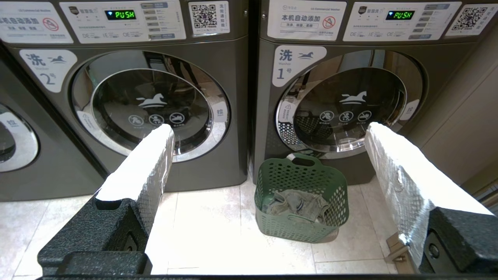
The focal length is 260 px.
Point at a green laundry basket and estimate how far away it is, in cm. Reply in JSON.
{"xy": [317, 179], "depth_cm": 119.8}
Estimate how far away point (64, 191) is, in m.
1.277
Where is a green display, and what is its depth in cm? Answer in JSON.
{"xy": [395, 14], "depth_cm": 65.7}
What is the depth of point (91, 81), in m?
0.793
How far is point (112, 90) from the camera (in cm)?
83.0
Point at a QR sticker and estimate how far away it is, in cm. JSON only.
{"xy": [210, 18], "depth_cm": 67.3}
